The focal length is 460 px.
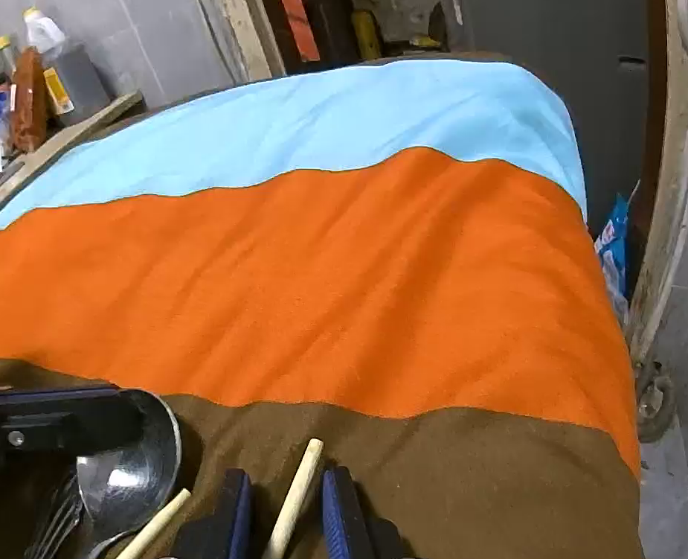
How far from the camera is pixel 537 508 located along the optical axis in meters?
0.10

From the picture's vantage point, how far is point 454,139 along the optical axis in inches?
9.91

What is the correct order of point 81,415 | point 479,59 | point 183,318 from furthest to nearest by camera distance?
point 479,59 > point 183,318 > point 81,415

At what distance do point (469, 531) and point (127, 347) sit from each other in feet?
0.49

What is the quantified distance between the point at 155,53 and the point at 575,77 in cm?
89.0

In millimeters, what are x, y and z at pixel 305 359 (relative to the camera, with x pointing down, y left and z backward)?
(27, 13, -152)

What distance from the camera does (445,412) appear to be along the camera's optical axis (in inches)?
5.04

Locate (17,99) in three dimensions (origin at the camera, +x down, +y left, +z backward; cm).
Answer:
(-35.9, 55.8, -62.4)

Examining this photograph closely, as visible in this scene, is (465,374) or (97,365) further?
(97,365)

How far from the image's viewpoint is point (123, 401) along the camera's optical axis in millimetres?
132

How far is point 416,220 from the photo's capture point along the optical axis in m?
0.20

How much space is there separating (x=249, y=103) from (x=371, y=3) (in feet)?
5.44

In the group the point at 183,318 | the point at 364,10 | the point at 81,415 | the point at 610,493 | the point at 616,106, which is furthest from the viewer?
the point at 364,10

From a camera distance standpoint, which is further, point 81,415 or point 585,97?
point 585,97

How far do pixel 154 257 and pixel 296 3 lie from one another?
4.410 ft

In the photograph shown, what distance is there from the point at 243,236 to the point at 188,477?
0.433 ft

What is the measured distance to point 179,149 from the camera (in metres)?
0.33

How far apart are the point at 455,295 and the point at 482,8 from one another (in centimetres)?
97.0

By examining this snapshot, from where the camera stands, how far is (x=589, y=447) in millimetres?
114

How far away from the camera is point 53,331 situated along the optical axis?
201 millimetres

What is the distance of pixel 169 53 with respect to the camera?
69.6cm

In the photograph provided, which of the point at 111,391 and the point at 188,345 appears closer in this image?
the point at 111,391

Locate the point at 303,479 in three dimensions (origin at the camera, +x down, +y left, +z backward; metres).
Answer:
(0.052, 0.010, -0.112)
